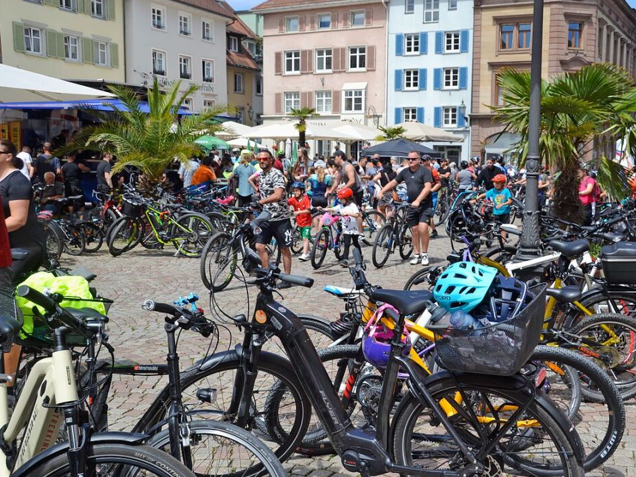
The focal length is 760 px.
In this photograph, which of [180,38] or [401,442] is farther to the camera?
[180,38]

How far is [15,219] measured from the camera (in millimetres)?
5805

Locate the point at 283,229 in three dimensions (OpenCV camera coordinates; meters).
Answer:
(-0.46, -0.12, 10.23)

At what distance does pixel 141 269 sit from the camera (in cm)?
1167

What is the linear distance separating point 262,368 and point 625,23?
59.6 metres

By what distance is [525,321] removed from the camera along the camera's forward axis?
3198 mm

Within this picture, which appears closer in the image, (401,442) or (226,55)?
(401,442)

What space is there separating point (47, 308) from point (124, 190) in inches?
458

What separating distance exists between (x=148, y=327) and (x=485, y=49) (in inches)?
1740

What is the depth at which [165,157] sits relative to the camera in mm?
14734

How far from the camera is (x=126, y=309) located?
8708 millimetres

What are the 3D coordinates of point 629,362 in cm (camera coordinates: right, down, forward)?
(214, 86, 522)

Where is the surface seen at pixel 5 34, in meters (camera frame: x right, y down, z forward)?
(-14.07, -9.16, 34.61)

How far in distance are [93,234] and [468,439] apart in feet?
35.5

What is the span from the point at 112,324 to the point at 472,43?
44.6 metres

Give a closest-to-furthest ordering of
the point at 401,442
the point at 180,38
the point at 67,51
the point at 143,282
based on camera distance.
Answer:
1. the point at 401,442
2. the point at 143,282
3. the point at 67,51
4. the point at 180,38

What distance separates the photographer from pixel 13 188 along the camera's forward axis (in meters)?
5.81

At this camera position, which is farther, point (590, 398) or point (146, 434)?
point (590, 398)

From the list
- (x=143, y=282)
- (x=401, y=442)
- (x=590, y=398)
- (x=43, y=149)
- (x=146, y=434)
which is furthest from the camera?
(x=43, y=149)

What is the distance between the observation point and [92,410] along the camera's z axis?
3.53m

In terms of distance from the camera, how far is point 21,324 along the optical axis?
3277 millimetres

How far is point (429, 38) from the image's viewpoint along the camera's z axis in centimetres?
5038

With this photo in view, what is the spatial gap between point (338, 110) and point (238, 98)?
854 centimetres
